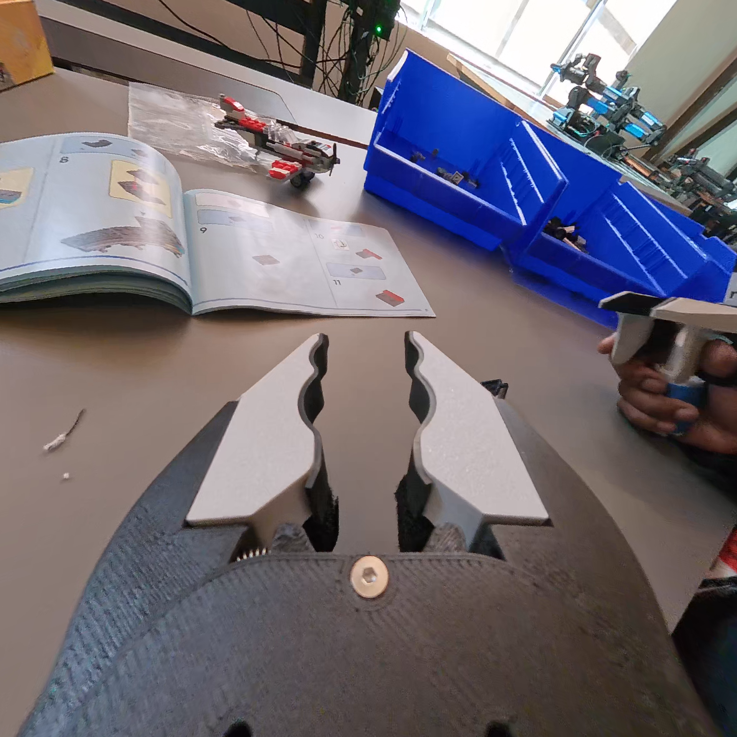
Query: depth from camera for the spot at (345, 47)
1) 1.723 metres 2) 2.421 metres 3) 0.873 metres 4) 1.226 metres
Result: 1
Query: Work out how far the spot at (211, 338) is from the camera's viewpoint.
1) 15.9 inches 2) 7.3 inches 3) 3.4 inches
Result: 2
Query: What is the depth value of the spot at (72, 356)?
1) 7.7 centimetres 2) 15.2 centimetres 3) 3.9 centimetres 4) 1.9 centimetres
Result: 2
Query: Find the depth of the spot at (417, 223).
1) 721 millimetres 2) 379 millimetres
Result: 2
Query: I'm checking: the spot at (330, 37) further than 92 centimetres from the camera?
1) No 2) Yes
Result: 2
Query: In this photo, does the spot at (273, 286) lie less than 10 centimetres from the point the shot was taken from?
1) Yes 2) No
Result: 2
